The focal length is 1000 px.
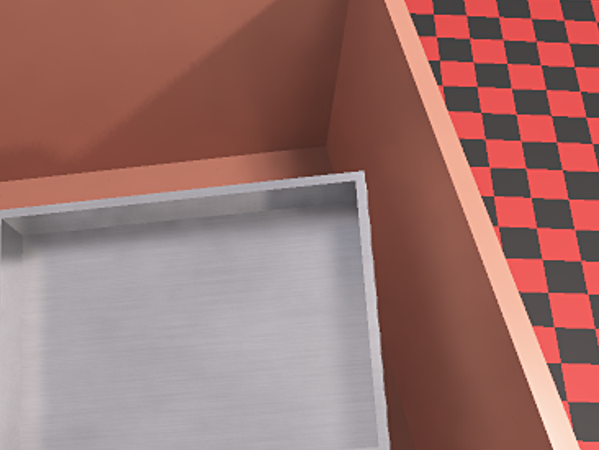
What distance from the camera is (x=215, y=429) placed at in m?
0.577

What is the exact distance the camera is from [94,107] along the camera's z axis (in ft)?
2.516

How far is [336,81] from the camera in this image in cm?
80.2

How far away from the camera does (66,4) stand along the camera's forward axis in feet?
2.242

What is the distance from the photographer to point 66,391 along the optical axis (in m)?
0.594

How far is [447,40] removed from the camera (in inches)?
37.77

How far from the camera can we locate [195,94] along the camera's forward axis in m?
0.779
